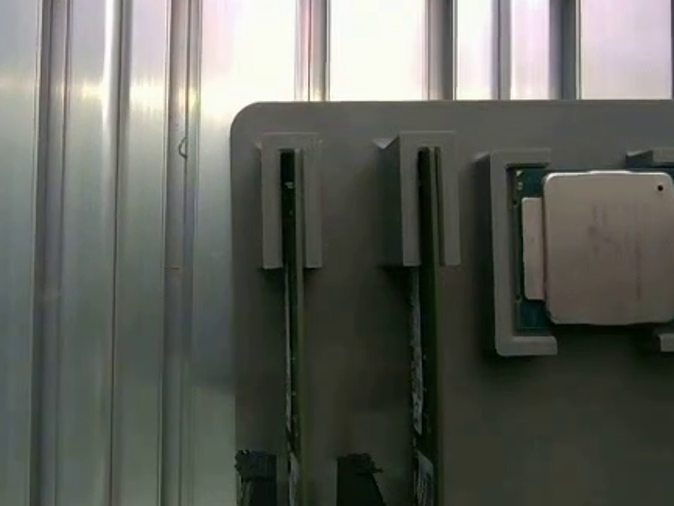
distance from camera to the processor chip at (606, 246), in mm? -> 177 mm
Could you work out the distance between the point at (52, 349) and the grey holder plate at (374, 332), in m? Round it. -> 0.10 m
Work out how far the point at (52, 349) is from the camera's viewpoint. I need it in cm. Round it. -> 18 cm
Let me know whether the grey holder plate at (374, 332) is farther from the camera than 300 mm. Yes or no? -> no
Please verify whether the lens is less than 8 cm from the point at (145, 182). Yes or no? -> no
